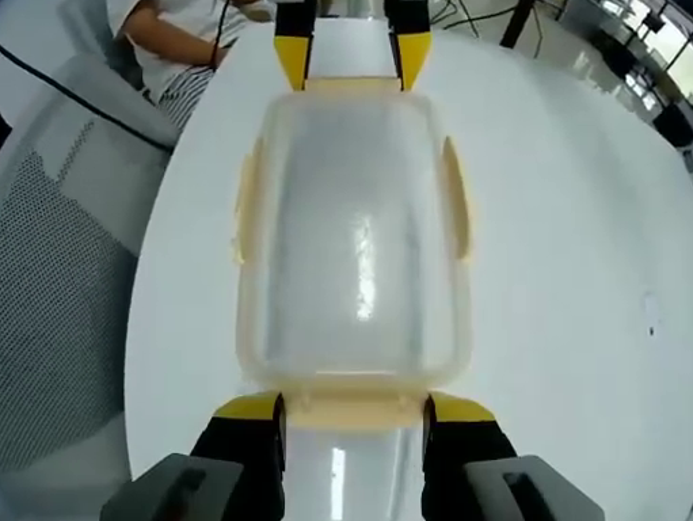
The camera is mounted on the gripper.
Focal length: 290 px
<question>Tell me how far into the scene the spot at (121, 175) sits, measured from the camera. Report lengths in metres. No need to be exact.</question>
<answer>I'd say 0.22 m.</answer>
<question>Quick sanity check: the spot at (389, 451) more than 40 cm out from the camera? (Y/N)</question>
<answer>N</answer>
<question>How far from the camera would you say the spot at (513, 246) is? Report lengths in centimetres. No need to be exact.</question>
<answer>I'd estimate 23 cm.</answer>
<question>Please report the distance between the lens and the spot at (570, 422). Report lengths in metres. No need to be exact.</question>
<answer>I'd estimate 0.17 m.</answer>
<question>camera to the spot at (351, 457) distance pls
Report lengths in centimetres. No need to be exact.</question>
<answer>I'd say 17 cm.</answer>
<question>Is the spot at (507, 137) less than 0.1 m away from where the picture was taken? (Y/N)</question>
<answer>N</answer>
